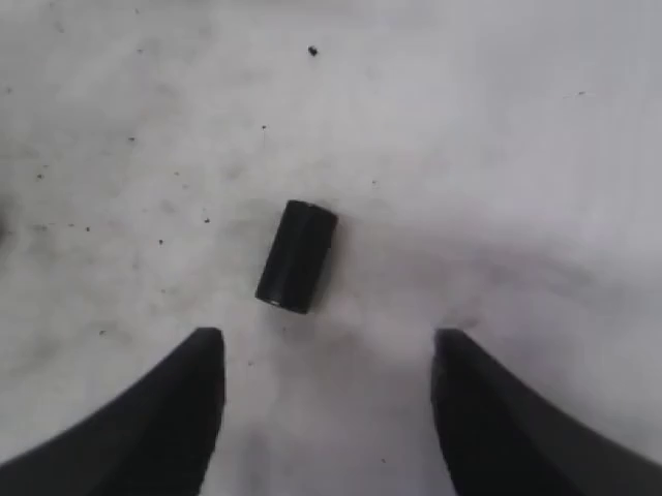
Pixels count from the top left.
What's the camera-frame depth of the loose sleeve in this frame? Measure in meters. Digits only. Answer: 0.162
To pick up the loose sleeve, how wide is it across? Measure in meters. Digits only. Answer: 0.018
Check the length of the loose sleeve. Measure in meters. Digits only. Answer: 0.035
